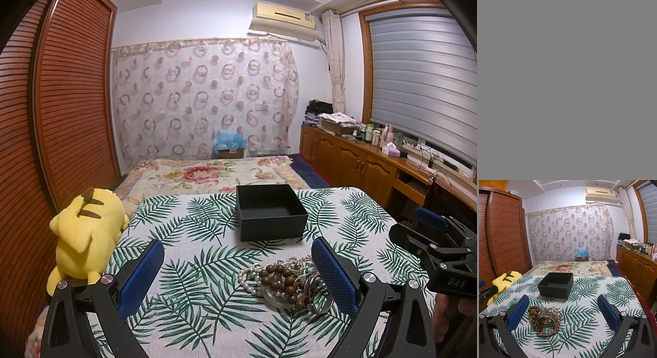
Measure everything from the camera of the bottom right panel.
Which is further into the scene, the spot at <598, 319> or the spot at <544, 278>? Use a full sentence.
Between the spot at <598, 319> and the spot at <544, 278>, the greater distance from the camera belongs to the spot at <544, 278>.
the spot at <566, 257> further than 1800 mm from cam
True or false?
true
What's the camera's distance to the spot at <540, 279>? Tell me briefly.
The scene depth at the spot at <540, 279> is 496 mm.
How far from the camera would you say the spot at <509, 245> is? Use a full sentence.
The distance between the lens and the spot at <509, 245> is 961 mm.
Along the viewing direction, how far away is the spot at <564, 274>? Use a full sentence.
The spot at <564, 274> has a depth from the camera of 420 mm.
The spot at <540, 274> — depth? Use a full sentence.
Measured from the camera, the spot at <540, 274> is 1184 mm away.
